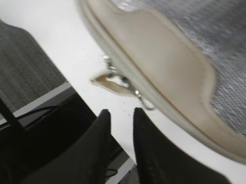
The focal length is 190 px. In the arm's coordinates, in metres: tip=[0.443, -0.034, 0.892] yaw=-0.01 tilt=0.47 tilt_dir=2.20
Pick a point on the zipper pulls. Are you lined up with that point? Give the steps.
Zipper pulls: at (117, 78)
Where the gripper would land: (147, 101)
Gap right in the picture ≈ -0.039 m
Gap up in the picture ≈ 0.028 m
Picture right, in the arm's axes = (cos(yaw), sin(yaw)) = (cos(-0.01), sin(-0.01)) = (1.000, -0.010)
Picture up, in the arm's axes = (-sin(yaw), cos(yaw)) = (0.010, 1.000)
Move = gap right × picture right + gap up × picture up = -0.039 × (1.000, -0.010) + 0.028 × (0.010, 1.000) = (-0.039, 0.028) m
Goal = tip + move = (0.443, -0.034) + (-0.039, 0.028) = (0.404, -0.006) m
Distance to move = √((-0.039)² + 0.028²) = 0.048 m
Lined up (within 0.02 m)? 0.048 ≥ 0.02, so no
